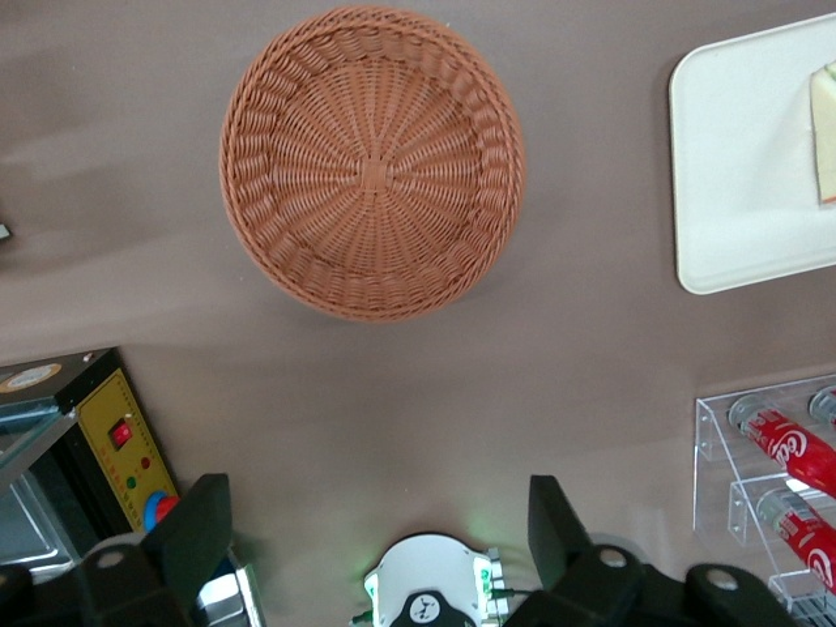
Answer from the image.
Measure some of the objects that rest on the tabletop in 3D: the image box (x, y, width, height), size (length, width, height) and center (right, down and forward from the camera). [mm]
round wicker basket: [219, 7, 306, 314], [282, 279, 61], [-43, -138, 513] mm

